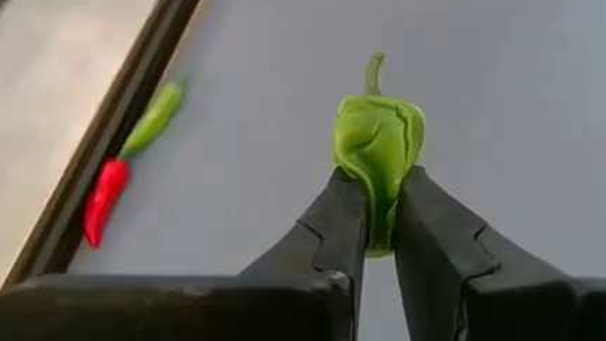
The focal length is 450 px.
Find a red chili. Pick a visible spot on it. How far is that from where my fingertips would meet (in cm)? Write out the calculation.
Where the fingertips would meet: at (382, 184), depth ≈ 11.0 cm
Red chili: at (115, 171), depth ≈ 28.0 cm
Ahead = object depth − fingertip depth = 28.0 − 11.0 = 17.0 cm
Right of the fingertips ≈ -15.1 cm
Down from the fingertips ≈ 2.2 cm
Straight-line distance = √(ahead² + right² + down²) = √(17.0² + (-15.1)² + 2.2²) = 22.8 cm
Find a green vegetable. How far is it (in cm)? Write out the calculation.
Pixel: (166, 101)
Opposite edges: (130, 155), (179, 83)
Span in pixels = √((179 − 130)² + (155 − 83)²) = 87 px
Actual span ≈ 5.7 cm
Distance = focal length × actual span ÷ span in pixels = 450 × 5.7 ÷ 87 = 29.5 cm
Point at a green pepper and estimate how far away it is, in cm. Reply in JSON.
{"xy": [381, 122], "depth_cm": 11.6}
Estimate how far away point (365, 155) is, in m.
0.109
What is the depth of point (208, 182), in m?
0.286
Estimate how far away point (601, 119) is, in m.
0.280
